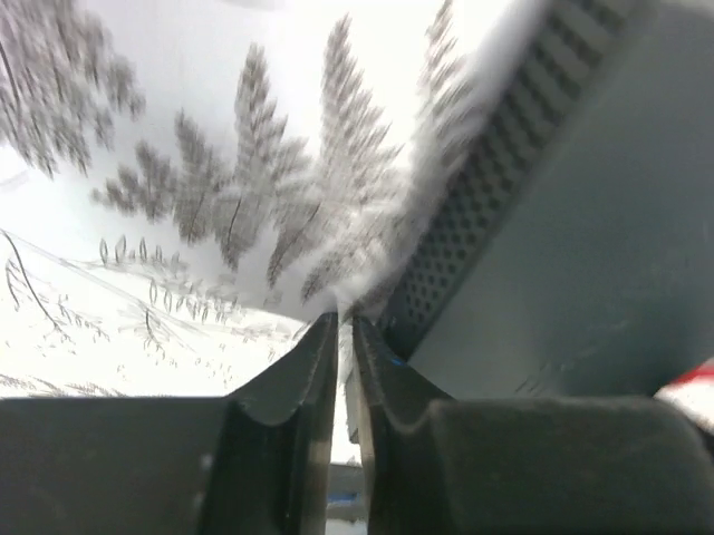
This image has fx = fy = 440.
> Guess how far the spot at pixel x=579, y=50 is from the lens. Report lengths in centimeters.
approx. 7.4 cm
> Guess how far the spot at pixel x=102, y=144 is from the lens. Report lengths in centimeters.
approx. 9.5 cm
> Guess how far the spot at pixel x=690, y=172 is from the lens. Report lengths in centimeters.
approx. 8.7 cm
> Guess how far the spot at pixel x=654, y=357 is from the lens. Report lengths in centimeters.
approx. 13.6 cm
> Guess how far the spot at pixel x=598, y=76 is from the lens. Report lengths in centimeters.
approx. 7.2 cm
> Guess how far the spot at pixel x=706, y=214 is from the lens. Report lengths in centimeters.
approx. 9.7 cm
